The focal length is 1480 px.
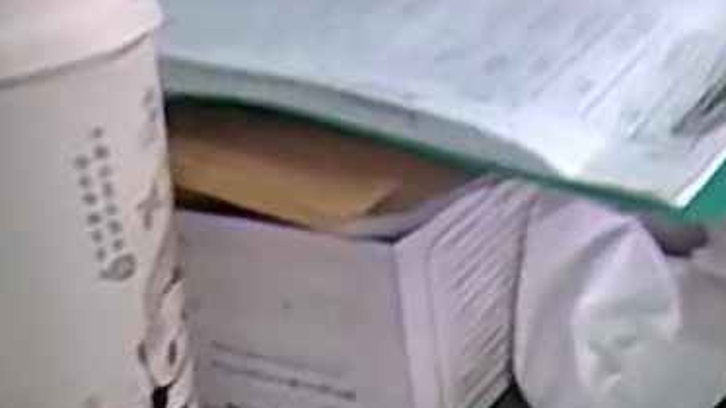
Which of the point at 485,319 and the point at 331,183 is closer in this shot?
the point at 485,319

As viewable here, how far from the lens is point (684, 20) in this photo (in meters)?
0.542

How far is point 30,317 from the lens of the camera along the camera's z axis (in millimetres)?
504

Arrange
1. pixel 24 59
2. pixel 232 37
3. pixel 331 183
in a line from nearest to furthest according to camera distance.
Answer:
pixel 24 59
pixel 232 37
pixel 331 183

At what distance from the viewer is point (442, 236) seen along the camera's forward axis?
0.517m

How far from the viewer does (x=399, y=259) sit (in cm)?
50.4

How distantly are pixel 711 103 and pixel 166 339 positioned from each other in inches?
7.89

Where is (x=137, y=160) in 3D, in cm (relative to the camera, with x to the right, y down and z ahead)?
(-7.1, -1.4, 47.1)

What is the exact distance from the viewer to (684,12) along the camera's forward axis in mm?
547

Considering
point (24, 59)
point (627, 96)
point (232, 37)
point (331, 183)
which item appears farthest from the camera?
point (331, 183)

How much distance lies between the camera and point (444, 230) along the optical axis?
0.518m

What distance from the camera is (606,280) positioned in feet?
1.770

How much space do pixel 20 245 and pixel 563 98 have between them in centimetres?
18.4

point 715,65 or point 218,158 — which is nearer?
point 715,65

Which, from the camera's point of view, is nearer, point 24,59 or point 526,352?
point 24,59

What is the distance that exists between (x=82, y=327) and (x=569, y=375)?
0.174 metres

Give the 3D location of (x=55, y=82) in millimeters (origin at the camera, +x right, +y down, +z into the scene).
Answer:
(-93, -37, 459)

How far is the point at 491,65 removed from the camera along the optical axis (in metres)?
0.509

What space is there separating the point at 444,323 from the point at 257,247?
0.283 feet

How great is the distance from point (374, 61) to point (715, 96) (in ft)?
0.387

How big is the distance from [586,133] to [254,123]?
0.163 meters

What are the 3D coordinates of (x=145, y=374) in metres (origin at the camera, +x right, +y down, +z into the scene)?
(-0.072, 0.056, 0.494)

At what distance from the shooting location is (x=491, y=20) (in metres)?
0.538
